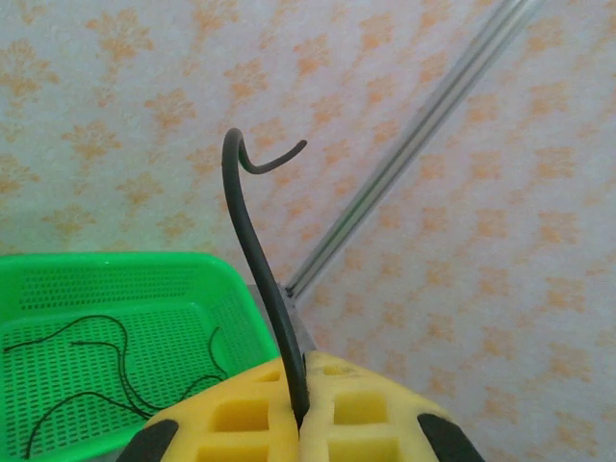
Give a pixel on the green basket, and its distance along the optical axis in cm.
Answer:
(244, 322), 62.3 cm

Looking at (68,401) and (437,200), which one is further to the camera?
(437,200)

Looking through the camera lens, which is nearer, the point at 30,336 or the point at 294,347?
the point at 294,347

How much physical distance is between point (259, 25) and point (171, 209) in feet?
0.916

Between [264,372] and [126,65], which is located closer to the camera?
[264,372]

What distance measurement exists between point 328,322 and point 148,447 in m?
0.805

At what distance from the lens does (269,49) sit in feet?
1.455

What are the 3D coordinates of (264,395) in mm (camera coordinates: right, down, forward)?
(-7, 31, 71)

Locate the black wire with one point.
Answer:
(253, 241)

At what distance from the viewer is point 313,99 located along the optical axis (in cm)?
52.9

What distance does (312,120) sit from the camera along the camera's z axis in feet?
1.830

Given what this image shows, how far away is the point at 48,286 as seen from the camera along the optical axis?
0.512 meters

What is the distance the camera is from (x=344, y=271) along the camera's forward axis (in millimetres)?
810

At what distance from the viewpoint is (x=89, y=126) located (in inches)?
16.10

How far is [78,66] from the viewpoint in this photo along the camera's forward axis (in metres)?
0.363

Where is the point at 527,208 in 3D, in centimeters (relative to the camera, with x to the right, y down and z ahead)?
(33.4, -3.5, 56.0)

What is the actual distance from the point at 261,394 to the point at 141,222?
527mm

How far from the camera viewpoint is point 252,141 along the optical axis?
535mm

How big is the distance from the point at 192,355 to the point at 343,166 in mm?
407
